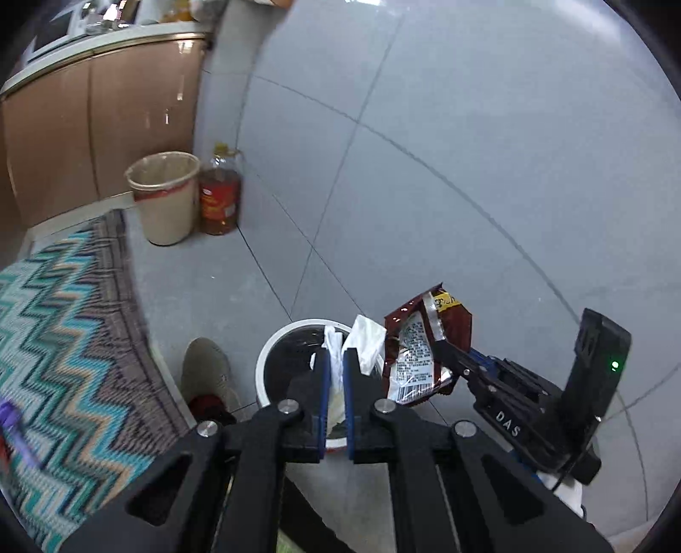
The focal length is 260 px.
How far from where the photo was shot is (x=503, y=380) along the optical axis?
7.43 inches

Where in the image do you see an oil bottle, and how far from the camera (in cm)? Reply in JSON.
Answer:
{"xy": [219, 196], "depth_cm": 80.8}

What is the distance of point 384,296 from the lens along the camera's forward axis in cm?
45.5

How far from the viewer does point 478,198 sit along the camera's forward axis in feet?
0.894

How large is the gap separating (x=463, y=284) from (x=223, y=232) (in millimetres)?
891

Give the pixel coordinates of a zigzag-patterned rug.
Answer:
(64, 340)

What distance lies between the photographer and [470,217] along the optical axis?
0.289m

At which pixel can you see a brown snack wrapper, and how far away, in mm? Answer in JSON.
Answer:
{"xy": [425, 340], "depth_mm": 212}

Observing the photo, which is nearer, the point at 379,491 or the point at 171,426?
the point at 171,426

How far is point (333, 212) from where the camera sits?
1.657 feet

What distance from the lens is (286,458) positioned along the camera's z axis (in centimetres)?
6.7

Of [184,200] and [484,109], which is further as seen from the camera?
[184,200]

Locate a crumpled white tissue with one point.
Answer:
(365,340)

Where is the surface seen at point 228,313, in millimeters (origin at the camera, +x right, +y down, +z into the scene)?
(-334, 84, 747)

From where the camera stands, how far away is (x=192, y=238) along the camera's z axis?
88.1cm

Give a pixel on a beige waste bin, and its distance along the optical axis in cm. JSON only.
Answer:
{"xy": [164, 196], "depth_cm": 64.3}

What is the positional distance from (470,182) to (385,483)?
2.351ft

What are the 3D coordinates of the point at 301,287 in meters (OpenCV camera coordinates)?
(-0.096, 0.004, 0.694)

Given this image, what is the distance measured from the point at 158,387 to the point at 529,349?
1.328 ft

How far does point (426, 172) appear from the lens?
0.319 metres

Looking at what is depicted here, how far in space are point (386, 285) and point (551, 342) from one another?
28.6 cm

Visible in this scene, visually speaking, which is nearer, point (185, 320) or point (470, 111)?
point (470, 111)
